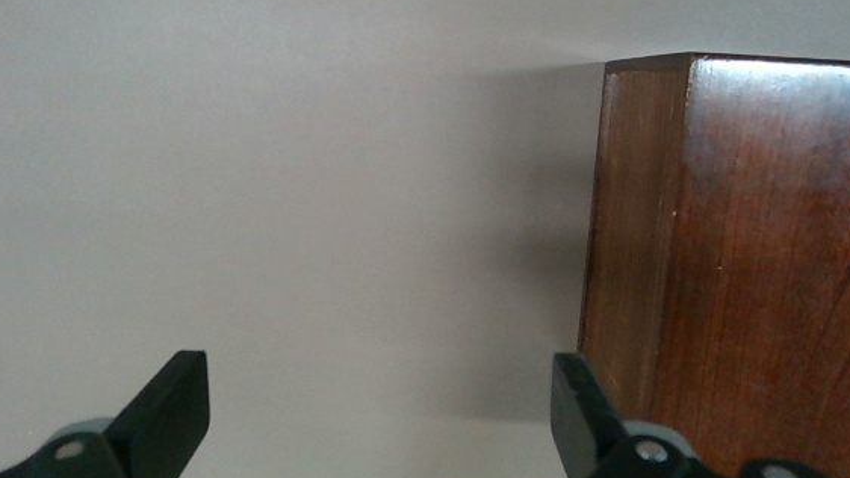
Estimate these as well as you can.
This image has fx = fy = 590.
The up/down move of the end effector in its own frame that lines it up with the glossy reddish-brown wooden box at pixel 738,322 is 8 cm down.
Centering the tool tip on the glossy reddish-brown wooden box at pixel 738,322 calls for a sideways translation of 24 cm right.
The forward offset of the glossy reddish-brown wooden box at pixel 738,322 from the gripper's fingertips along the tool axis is 25 cm.
